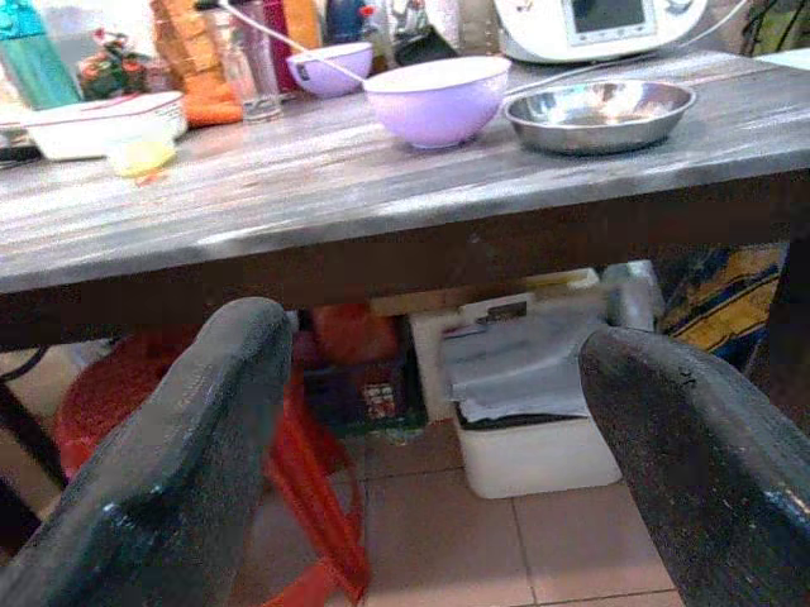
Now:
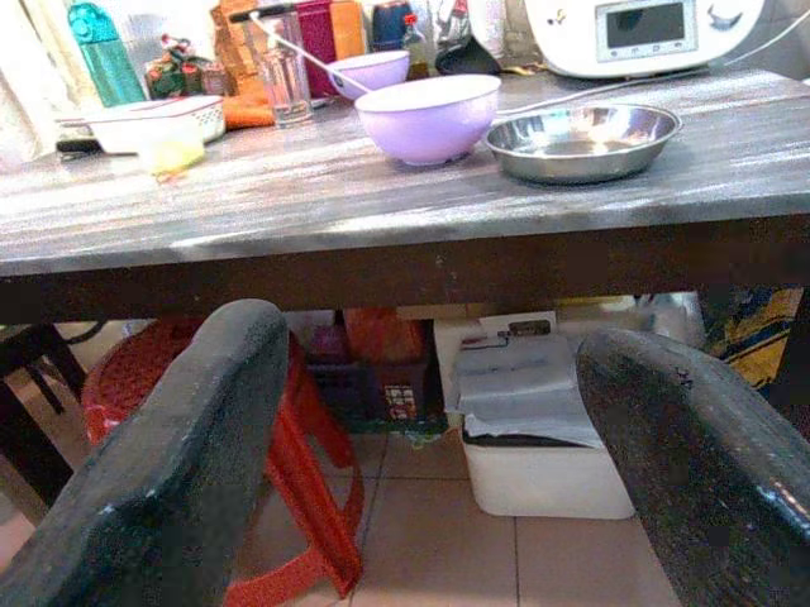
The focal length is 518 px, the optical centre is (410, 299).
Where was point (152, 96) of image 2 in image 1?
[88, 98]
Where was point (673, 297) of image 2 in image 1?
[631, 267]
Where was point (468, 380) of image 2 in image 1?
[458, 367]
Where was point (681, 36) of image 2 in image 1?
[642, 20]
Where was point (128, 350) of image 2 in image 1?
[98, 375]
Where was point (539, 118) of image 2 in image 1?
[552, 94]
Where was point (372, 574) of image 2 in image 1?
[382, 577]
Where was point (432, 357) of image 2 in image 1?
[409, 352]
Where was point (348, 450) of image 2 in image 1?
[336, 455]
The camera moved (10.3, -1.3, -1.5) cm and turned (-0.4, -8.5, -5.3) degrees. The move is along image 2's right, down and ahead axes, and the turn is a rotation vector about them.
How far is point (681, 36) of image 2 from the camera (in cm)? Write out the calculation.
In image 1: (642, 20)
Lens distortion: small
Without the rotation = (642, 20) rotated by (0.4, 8.5, 5.3) degrees = (771, 19)
Disparity in x = 771 - 681 = 90 px
Pixels from centre = 771 - 410 = 361 px
Depth = (focal length * move right - pixels from centre * move ahead) / disparity = (518 * 10.3 - 361 * (-1.5)) / 90 = (5335.4 - (-541.5)) / 90 = 5876.9 / 90 = 65.3 cm
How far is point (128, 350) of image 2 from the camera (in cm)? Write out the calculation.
In image 1: (98, 375)
Lens distortion: small
Without the rotation = (98, 375) rotated by (0.4, 8.5, 5.3) degrees = (190, 342)
Disparity in x = 190 - 128 = 62 px
Pixels from centre = 190 - 410 = -220 px
Depth = (focal length * move right - pixels from centre * move ahead) / disparity = (518 * 10.3 - (-220) * (-1.5)) / 62 = (5335.4 - 330) / 62 = 5005.4 / 62 = 80.7 cm
